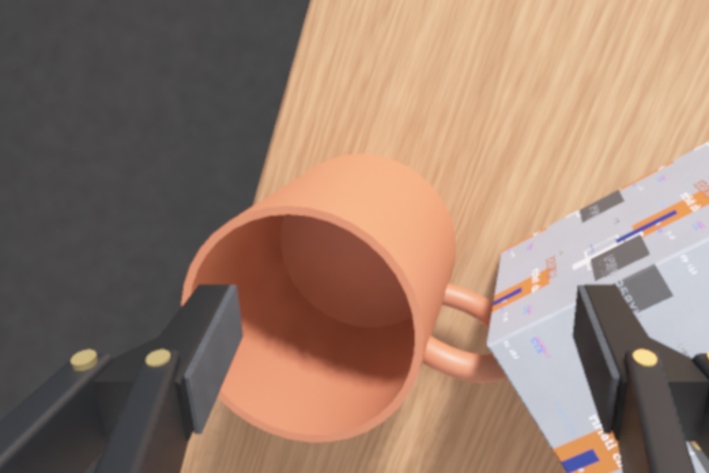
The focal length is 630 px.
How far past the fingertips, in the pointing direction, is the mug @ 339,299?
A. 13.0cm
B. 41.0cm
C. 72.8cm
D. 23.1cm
A. 13.0cm

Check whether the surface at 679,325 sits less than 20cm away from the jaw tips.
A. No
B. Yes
B. Yes

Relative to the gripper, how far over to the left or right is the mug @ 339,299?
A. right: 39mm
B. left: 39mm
B. left: 39mm

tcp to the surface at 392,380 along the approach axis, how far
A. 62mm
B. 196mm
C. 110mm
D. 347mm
A. 62mm

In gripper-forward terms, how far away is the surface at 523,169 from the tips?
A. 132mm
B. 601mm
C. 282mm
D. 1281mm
A. 132mm

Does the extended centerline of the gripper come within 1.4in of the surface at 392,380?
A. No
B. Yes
A. No

